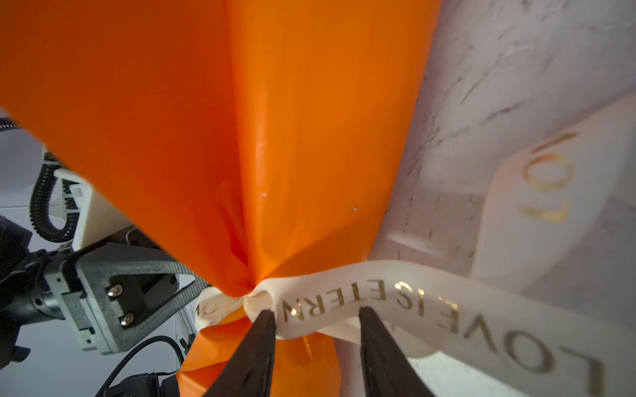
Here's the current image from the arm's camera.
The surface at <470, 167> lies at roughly 9.2 centimetres from the camera.
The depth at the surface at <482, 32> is 8.7 centimetres.
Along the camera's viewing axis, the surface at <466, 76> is 9.1 centimetres out.
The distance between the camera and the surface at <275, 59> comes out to 6.5 centimetres.
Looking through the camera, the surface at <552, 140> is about 7.4 centimetres away.
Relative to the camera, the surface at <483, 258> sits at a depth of 9.0 centimetres.
